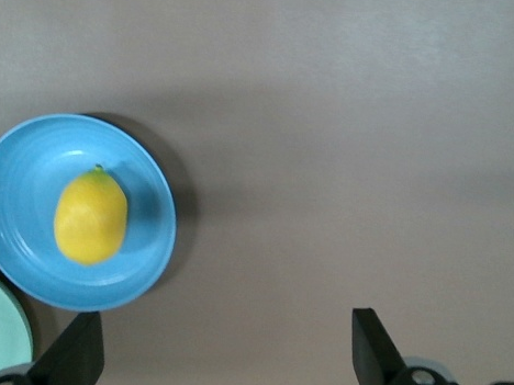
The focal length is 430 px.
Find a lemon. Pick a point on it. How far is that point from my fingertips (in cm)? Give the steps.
Where the fingertips would meet: at (228, 315), depth ≈ 16.4 cm
Lemon: at (91, 216), depth ≈ 36.3 cm
Ahead = object depth - fingertip depth = 36.3 - 16.4 = 19.9 cm
Right of the fingertips ≈ -13.0 cm
Down from the fingertips ≈ -1.2 cm
Distance = √(ahead² + right² + down²) = √(19.9² + (-13.0)² + (-1.2)²) = 23.8 cm
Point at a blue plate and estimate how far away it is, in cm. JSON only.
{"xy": [22, 177], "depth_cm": 41.3}
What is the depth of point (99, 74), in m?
0.399
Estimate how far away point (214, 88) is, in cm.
39.4
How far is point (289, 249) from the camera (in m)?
0.421
